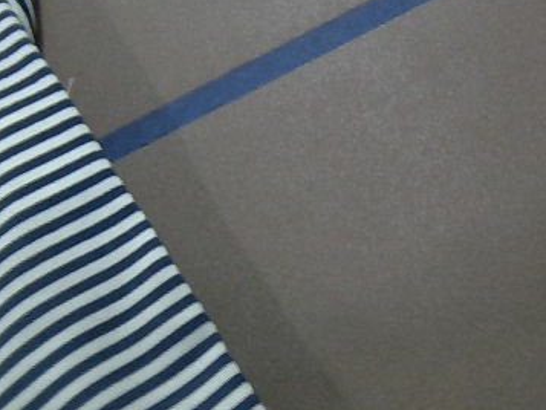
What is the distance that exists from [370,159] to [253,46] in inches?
2.18

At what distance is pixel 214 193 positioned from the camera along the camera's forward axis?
0.683ft

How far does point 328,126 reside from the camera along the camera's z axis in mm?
209

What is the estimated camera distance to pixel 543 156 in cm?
19.0

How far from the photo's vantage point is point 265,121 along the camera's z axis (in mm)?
214

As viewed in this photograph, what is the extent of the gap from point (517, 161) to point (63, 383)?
0.427 feet

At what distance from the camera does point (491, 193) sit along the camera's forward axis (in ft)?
0.620

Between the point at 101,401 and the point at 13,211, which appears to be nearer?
the point at 101,401

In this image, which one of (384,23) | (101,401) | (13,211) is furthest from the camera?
(384,23)

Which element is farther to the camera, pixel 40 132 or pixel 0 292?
pixel 40 132

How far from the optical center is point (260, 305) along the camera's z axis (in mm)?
191

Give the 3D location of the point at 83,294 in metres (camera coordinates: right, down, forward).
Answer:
(-0.047, 0.022, 0.181)

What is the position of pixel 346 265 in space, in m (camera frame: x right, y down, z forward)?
(0.020, 0.016, 0.190)

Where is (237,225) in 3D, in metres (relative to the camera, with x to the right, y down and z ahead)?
(-0.010, 0.006, 0.202)

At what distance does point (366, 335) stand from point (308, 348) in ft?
0.051

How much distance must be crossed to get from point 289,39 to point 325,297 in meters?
0.085

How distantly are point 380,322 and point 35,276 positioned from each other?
8.7 cm

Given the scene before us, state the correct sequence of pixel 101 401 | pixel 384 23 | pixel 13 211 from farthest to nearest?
1. pixel 384 23
2. pixel 13 211
3. pixel 101 401

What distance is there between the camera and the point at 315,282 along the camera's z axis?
19.0cm

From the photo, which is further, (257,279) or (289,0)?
(289,0)

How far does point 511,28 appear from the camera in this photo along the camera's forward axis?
0.208 metres

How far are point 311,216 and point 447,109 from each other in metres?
0.050

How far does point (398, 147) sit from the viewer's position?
201 millimetres
